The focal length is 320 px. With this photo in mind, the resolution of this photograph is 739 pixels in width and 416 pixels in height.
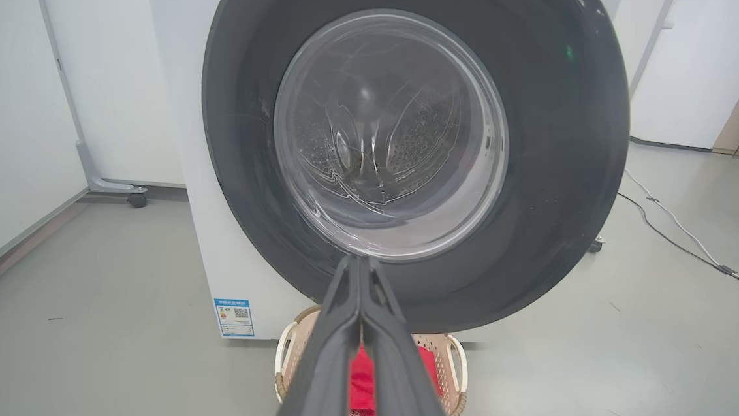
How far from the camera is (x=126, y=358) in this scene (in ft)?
1.735

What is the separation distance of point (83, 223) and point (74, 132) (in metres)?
0.298

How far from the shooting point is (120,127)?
0.930 metres

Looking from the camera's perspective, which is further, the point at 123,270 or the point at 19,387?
the point at 123,270

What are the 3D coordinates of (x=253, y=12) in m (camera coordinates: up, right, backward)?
(0.201, -0.118, -0.318)

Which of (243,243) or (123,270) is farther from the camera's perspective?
(123,270)

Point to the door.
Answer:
(563,175)

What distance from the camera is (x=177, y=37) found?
32.6 cm

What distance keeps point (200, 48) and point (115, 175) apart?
94.2 centimetres

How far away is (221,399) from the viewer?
515 millimetres

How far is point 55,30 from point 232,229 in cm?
86.8

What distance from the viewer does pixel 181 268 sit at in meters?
0.746

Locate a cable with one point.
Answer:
(677,222)

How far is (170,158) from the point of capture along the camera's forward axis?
0.995 meters

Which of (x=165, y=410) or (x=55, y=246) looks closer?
(x=165, y=410)

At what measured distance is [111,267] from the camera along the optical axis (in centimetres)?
70.7

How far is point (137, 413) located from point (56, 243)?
1.889ft

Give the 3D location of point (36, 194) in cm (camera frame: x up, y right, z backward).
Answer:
(3.5, -90.3, -79.8)

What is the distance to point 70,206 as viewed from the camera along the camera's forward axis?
0.921m
